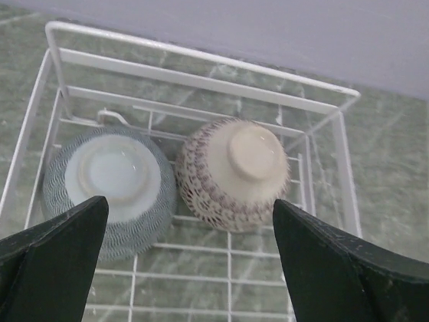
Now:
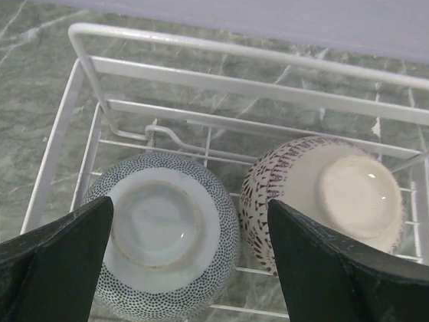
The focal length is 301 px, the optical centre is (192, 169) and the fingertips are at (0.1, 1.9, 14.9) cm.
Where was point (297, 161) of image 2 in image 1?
[216, 132]
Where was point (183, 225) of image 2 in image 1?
[133, 172]
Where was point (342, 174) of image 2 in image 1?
[244, 138]
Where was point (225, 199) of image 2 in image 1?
[165, 161]
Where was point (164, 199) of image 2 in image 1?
[118, 154]
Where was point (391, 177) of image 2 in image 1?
[276, 139]
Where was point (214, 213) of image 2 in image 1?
[156, 166]
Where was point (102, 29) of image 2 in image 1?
[70, 27]
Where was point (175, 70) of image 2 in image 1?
[127, 62]
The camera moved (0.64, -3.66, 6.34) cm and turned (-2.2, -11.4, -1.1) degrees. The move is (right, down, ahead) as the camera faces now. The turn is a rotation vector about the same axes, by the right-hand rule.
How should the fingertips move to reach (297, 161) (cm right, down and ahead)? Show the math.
In image 1: (216, 132)
Lens distortion: small
Corrected for the turn = (216, 132) rotated by (2.2, 11.4, 1.1) degrees = (279, 120)
Disparity in y = 120 − 161 = -41 px
Pixels from centre = 120 − 169 = -49 px
Depth = (focal length × move down − pixels from centre × move ahead) ÷ disparity = (301 × (-3.66) − (-49) × 6.34) ÷ (-41) = (-1101.66 − (-310.66)) ÷ (-41) = -791 ÷ (-41) = 19.3 cm
Right of the camera = (x − centre x) × depth ÷ focal length = (297 − 192) × 19.3 ÷ 301 = 6.7 cm
Down from the camera = (y − centre y) × depth ÷ focal length = (161 − 169) × 19.3 ÷ 301 = -0.5 cm
Offset = (right, down, depth) − fingertips = (6.7, -0.5, 19.3) − (0.1, 1.9, 14.9) = (6.6, -2.4, 4.4) cm
Between the fingers? no
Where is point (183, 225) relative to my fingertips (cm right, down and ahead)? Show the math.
In image 1: (133, 172)
Lens distortion: small
Corrected for the turn = (133, 172) rotated by (2.2, 11.4, 1.1) degrees = (194, 160)
Disparity in y = 160 − 225 = -65 px
Pixels from centre = 160 − 169 = -9 px
Depth = (focal length × move down − pixels from centre × move ahead) ÷ disparity = (301 × (-3.66) − (-9) × 6.34) ÷ (-65) = (-1101.66 − (-57.06)) ÷ (-65) = -1044.6 ÷ (-65) = 16.1 cm
Right of the camera = (x − centre x) × depth ÷ focal length = (183 − 192) × 16.1 ÷ 301 = -0.5 cm
Down from the camera = (y − centre y) × depth ÷ focal length = (225 − 169) × 16.1 ÷ 301 = 3.0 cm
Offset = (right, down, depth) − fingertips = (-0.5, 3.0, 16.1) − (0.1, 1.9, 14.9) = (-0.6, 1.1, 1.2) cm
Between the fingers? maybe
